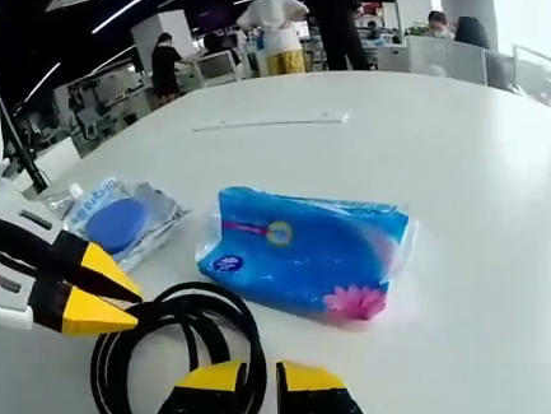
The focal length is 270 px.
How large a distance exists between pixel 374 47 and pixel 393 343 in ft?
9.918

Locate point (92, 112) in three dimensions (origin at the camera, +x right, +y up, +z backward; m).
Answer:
(-3.266, 1.868, -3.876)

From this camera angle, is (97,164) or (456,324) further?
(97,164)

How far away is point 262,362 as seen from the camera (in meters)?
0.127

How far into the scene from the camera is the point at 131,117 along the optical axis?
13.331 feet

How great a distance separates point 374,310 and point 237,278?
0.090 m

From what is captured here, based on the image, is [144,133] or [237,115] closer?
[237,115]

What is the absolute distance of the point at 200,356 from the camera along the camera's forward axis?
5.42 inches

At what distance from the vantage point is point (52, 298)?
0.098 metres

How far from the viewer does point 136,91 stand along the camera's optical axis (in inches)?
149.07

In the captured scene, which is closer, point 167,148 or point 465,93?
point 167,148

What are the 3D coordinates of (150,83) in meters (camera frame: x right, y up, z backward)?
(-1.975, 2.107, -3.753)

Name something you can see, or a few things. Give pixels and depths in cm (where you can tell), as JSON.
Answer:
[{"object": "coiled black cable", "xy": [112, 368]}, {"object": "blue tissue pack", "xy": [303, 254], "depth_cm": 17.6}, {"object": "thin white strip", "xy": [271, 124], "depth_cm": 45.1}, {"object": "small clear bottle", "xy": [61, 200]}]

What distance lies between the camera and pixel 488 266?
149 mm

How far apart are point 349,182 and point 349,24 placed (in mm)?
2605

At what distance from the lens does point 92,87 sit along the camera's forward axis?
4.184m

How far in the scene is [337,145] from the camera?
0.334 m

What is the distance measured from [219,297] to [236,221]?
0.185ft
